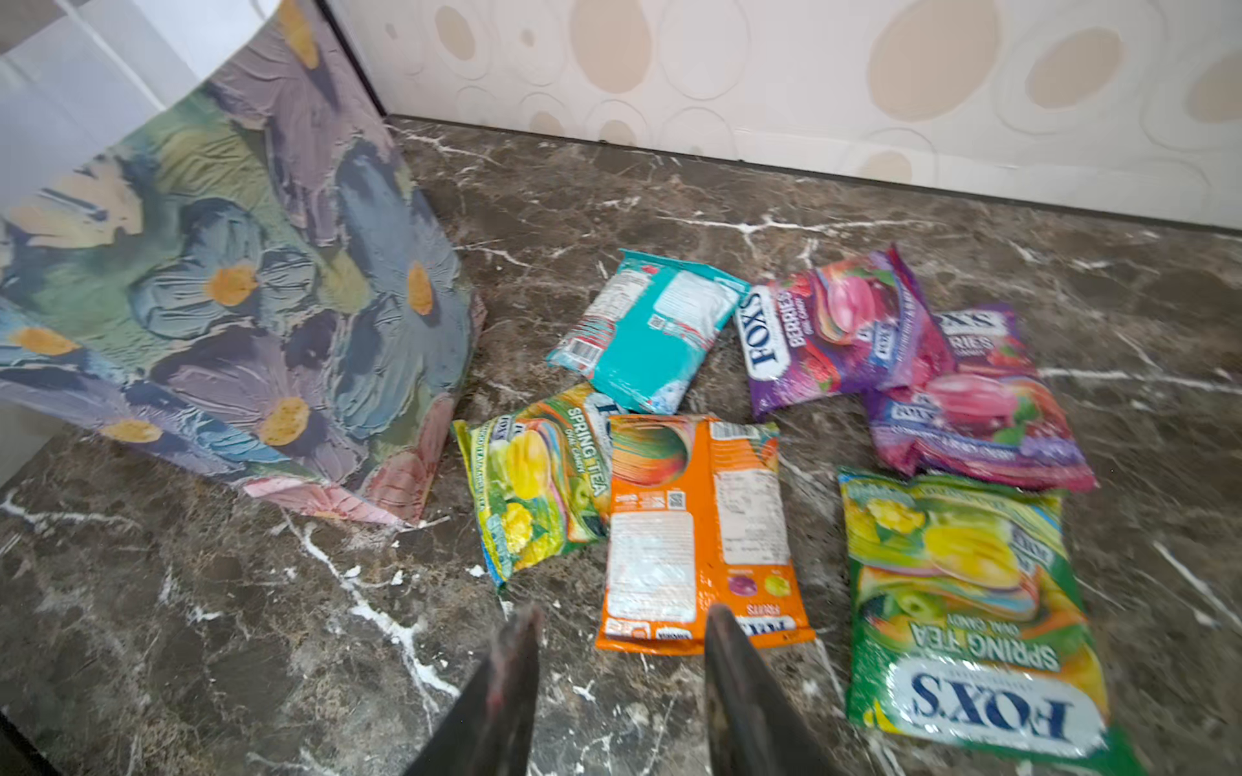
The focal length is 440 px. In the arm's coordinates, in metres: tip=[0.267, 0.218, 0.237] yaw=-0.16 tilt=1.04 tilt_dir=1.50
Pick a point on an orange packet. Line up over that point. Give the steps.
Orange packet: pixel (699, 524)
Spot straight below the gripper: (669, 665)
Offset right in the picture ≈ 0.027 m
Offset up in the picture ≈ 0.074 m
Picture right, in the arm's axes = (cos(yaw), sin(yaw)) = (cos(-0.16), sin(-0.16)) = (0.987, -0.159)
Picture up, in the arm's axes = (-sin(yaw), cos(yaw)) = (0.159, 0.987)
Move = offset right * picture right + offset up * picture up = 0.027 * (0.987, -0.159) + 0.074 * (0.159, 0.987) = (0.038, 0.069) m
New position = tip + move = (0.267, 0.218) + (0.038, 0.069) = (0.305, 0.287) m
Length of the move = sqrt(0.038^2 + 0.069^2) = 0.079 m
Lined up before the move (within 0.02 m)? 0.079 >= 0.02, so no
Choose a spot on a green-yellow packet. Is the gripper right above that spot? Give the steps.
Green-yellow packet: pixel (532, 484)
Spot straight below the gripper: (669, 665)
Offset right in the picture ≈ -0.090 m
Offset up in the picture ≈ 0.104 m
Picture right, in the arm's axes = (cos(yaw), sin(yaw)) = (cos(-0.16), sin(-0.16)) = (0.987, -0.159)
Picture up, in the arm's axes = (-sin(yaw), cos(yaw)) = (0.159, 0.987)
Move = offset right * picture right + offset up * picture up = -0.090 * (0.987, -0.159) + 0.104 * (0.159, 0.987) = (-0.072, 0.117) m
New position = tip + move = (0.267, 0.218) + (-0.072, 0.117) = (0.195, 0.335) m
Length of the move = sqrt((-0.072)^2 + 0.117^2) = 0.137 m
Lined up (within 0.02 m)? 0.137 >= 0.02, so no
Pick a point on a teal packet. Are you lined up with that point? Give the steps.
Teal packet: pixel (649, 336)
Spot straight below the gripper: (669, 665)
Offset right in the picture ≈ 0.000 m
Offset up in the picture ≈ 0.223 m
Picture right, in the arm's axes = (cos(yaw), sin(yaw)) = (cos(-0.16), sin(-0.16)) = (0.987, -0.159)
Picture up, in the arm's axes = (-sin(yaw), cos(yaw)) = (0.159, 0.987)
Move = offset right * picture right + offset up * picture up = 0.000 * (0.987, -0.159) + 0.223 * (0.159, 0.987) = (0.035, 0.220) m
New position = tip + move = (0.267, 0.218) + (0.035, 0.220) = (0.302, 0.438) m
Length of the move = sqrt(0.035^2 + 0.220^2) = 0.223 m
Lined up (within 0.02 m)? 0.223 >= 0.02, so no
